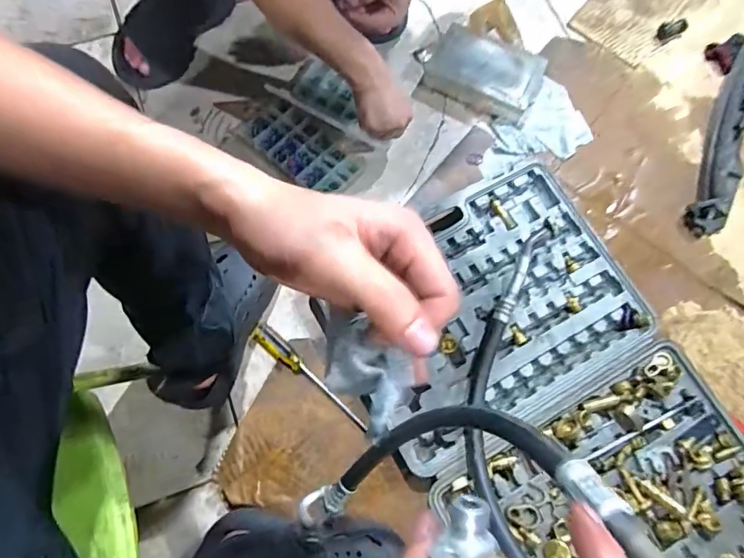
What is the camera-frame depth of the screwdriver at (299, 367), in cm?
70.0
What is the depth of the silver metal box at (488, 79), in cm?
84.9
